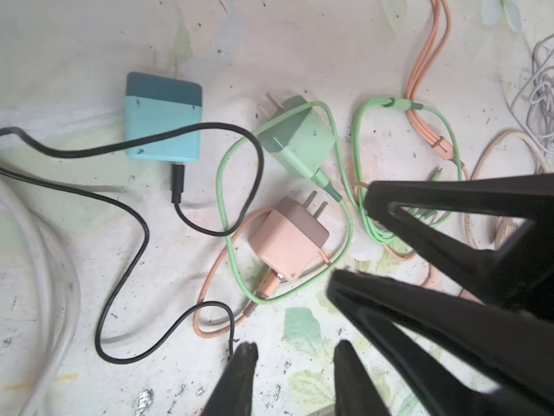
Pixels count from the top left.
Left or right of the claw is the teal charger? left
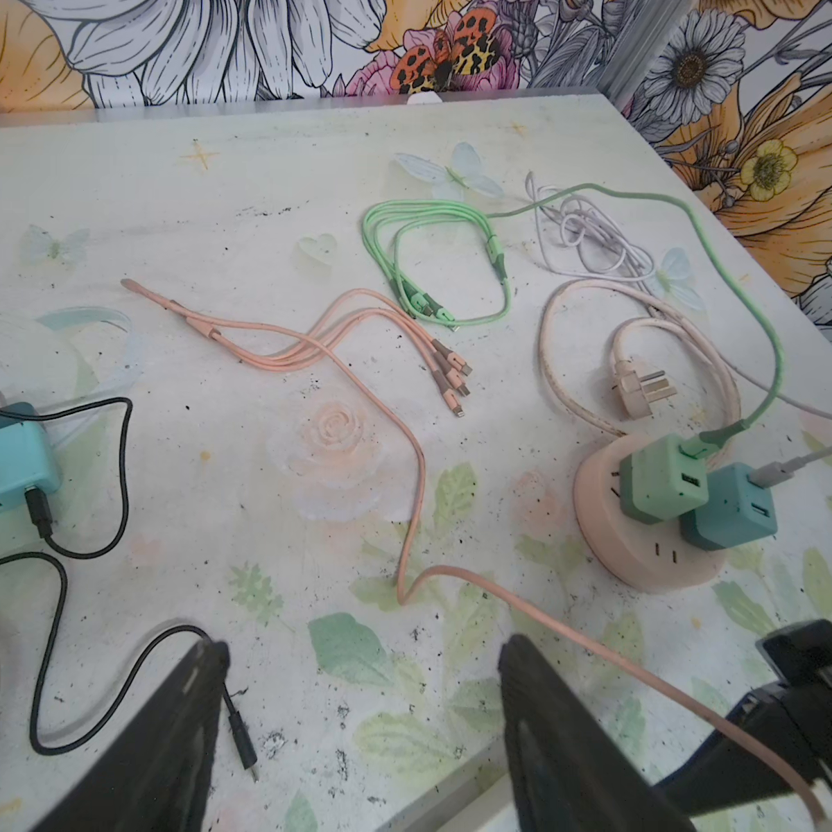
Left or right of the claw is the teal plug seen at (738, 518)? right
